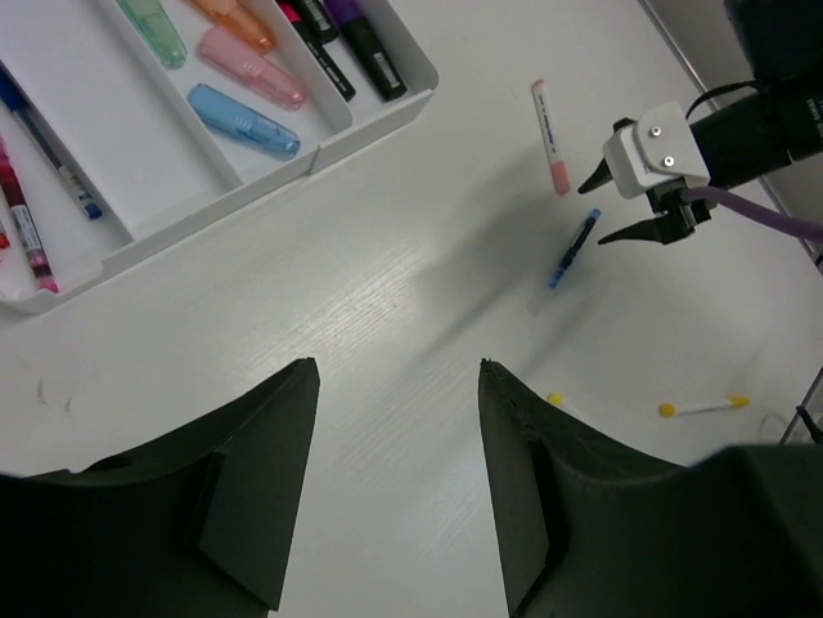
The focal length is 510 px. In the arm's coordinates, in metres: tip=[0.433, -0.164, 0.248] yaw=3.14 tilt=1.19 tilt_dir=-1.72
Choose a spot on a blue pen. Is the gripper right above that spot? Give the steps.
Blue pen: at (596, 213)
Spot straight below the gripper: (291, 426)
Offset right in the picture: about 0.293 m
Offset up in the picture: about 0.217 m
Picture right, in the arm's axes = (cos(yaw), sin(yaw)) = (cos(3.14), sin(3.14)) = (-1.000, 0.002)
Picture up, in the arm's axes = (-sin(yaw), cos(yaw)) = (-0.002, -1.000)
Move = offset right * picture right + offset up * picture up = 0.293 * (-1.000, 0.002) + 0.217 * (-0.002, -1.000) = (-0.293, -0.216) m
Goal = tip + move = (0.433, -0.164) + (-0.293, -0.216) = (0.140, -0.380) m
Length of the move = sqrt((-0.293)^2 + (-0.216)^2) = 0.364 m
Lined up (within 0.02 m)? 0.364 >= 0.02, so no
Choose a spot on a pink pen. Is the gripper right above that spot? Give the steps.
Pink pen: at (219, 48)
Spot straight below the gripper: (291, 426)
Offset right in the picture: about -0.077 m
Offset up in the picture: about 0.280 m
Picture right, in the arm's axes = (cos(yaw), sin(yaw)) = (cos(3.14), sin(3.14)) = (-1.000, 0.002)
Picture up, in the arm's axes = (-sin(yaw), cos(yaw)) = (-0.002, -1.000)
Move = offset right * picture right + offset up * picture up = -0.077 * (-1.000, 0.002) + 0.280 * (-0.002, -1.000) = (0.076, -0.280) m
Goal = tip + move = (0.433, -0.164) + (0.076, -0.280) = (0.509, -0.444) m
Length of the move = sqrt(0.076^2 + (-0.280)^2) = 0.290 m
Lined up (within 0.02 m)? 0.290 >= 0.02, so no
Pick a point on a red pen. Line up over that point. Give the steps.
Red pen: at (21, 215)
Spot straight below the gripper: (291, 426)
Offset right in the picture: about -0.180 m
Offset up in the picture: about 0.126 m
Picture right, in the arm's axes = (cos(yaw), sin(yaw)) = (cos(3.14), sin(3.14)) = (-1.000, 0.002)
Picture up, in the arm's axes = (-sin(yaw), cos(yaw)) = (-0.002, -1.000)
Move = offset right * picture right + offset up * picture up = -0.180 * (-1.000, 0.002) + 0.126 * (-0.002, -1.000) = (0.180, -0.126) m
Goal = tip + move = (0.433, -0.164) + (0.180, -0.126) = (0.613, -0.290) m
Length of the move = sqrt(0.180^2 + (-0.126)^2) = 0.220 m
Lined up before moving (within 0.02 m)? 0.220 >= 0.02, so no
